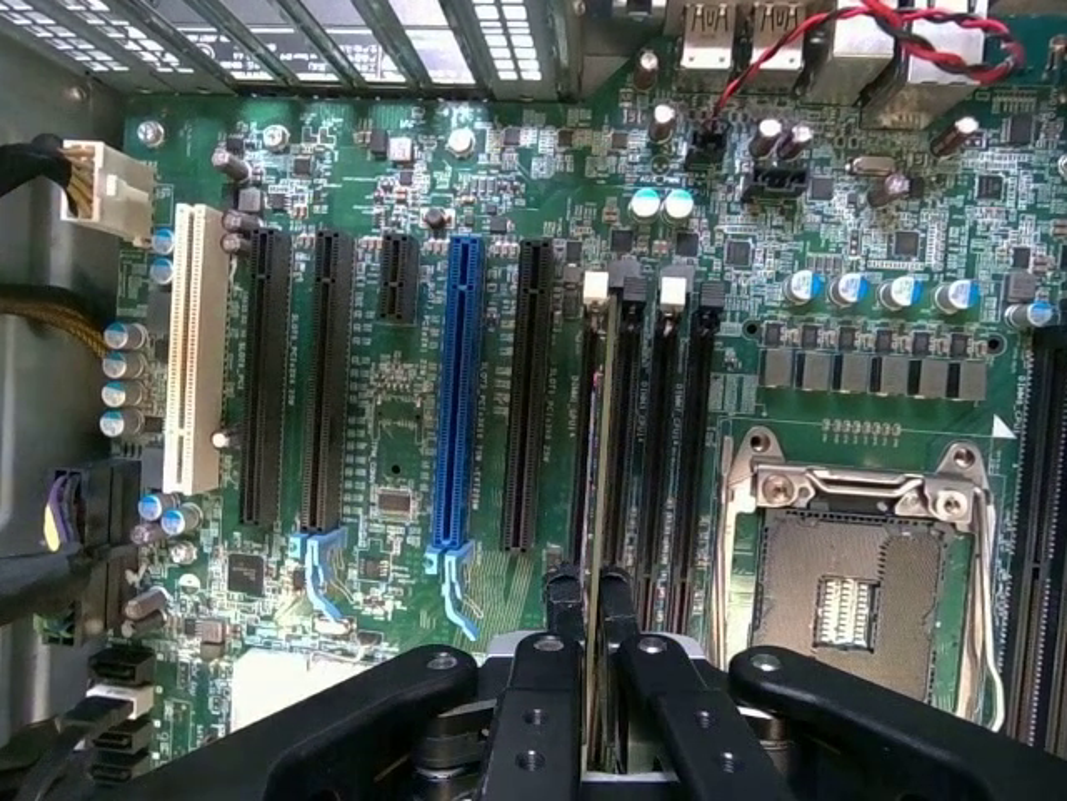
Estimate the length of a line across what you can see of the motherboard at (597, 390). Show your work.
Real size ≈ 27.3 cm
Edge pixels: (110, 411), (1034, 372)
Size in pixels = √((1034 - 110)² + (411 - 372)²) = 925 px
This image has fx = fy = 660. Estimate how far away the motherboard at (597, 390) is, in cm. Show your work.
Depth = focal length · real size / size in pixels = 660 · 27.3 / 925 = 19.5 cm
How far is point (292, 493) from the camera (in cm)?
20.5
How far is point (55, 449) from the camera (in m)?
0.197
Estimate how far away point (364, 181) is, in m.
0.200
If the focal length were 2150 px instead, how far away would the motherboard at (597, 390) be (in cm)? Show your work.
Depth = focal length · real size / size in pixels = 2150 · 27.3 / 925 = 63.5 cm
